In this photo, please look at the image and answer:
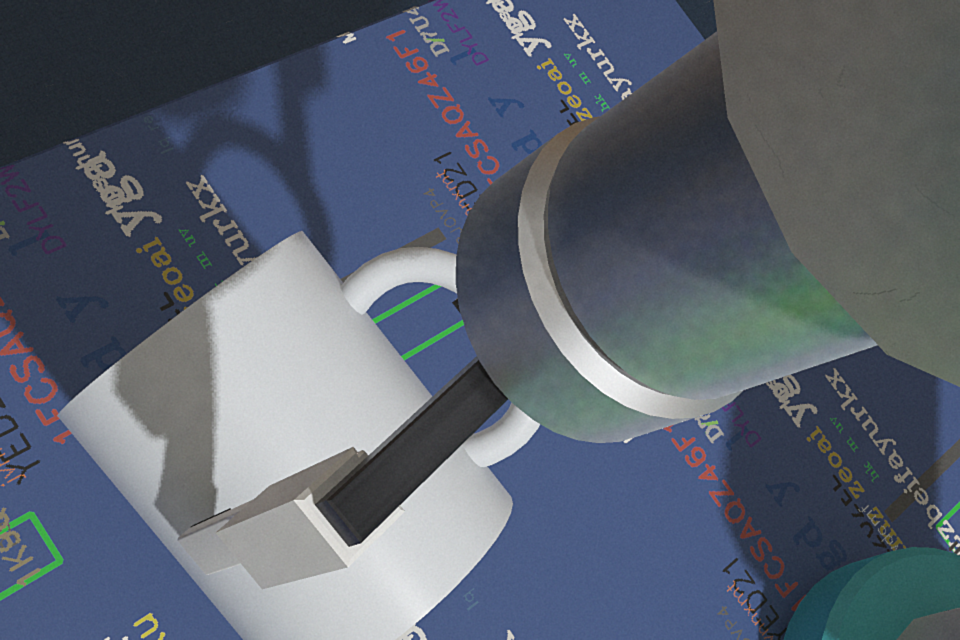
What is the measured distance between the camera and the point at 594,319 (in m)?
0.180

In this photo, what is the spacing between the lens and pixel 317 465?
0.208 metres

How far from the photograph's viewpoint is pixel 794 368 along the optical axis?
17.4 cm

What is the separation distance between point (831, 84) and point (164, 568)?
1.077ft

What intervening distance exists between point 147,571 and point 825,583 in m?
0.275

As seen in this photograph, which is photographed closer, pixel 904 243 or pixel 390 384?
pixel 904 243

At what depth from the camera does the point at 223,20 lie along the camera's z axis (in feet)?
4.864

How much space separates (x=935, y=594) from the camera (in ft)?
1.538

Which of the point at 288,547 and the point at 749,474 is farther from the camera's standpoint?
the point at 749,474

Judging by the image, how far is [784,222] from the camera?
0.130 m

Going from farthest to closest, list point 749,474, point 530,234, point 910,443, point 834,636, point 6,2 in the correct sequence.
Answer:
1. point 6,2
2. point 910,443
3. point 749,474
4. point 834,636
5. point 530,234

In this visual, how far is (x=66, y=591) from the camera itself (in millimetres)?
378

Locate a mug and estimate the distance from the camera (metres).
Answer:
(284,411), 0.286 metres

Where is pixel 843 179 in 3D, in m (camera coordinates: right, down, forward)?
(0.039, -0.015, 0.122)

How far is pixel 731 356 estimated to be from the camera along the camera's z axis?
0.557 ft

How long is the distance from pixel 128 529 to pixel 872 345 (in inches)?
11.73

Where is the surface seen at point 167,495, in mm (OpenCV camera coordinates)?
(-80, 45, 291)

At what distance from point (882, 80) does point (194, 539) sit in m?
0.204
